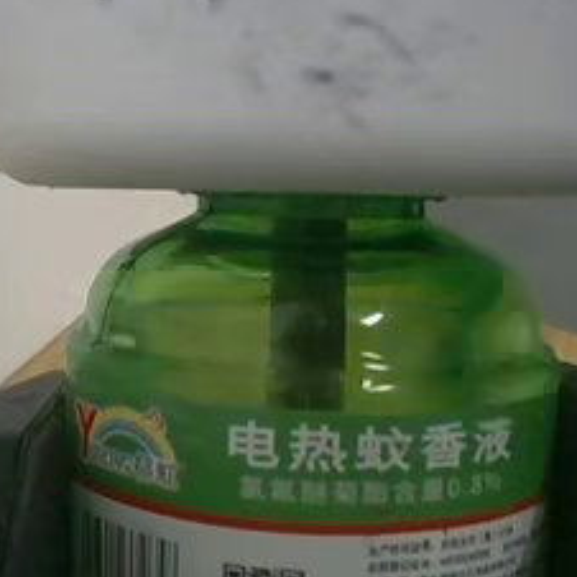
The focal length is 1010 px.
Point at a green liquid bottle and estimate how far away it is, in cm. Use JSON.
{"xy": [333, 517], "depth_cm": 7.2}
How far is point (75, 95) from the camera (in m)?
0.064
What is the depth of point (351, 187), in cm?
6.4
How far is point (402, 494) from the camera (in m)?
0.073
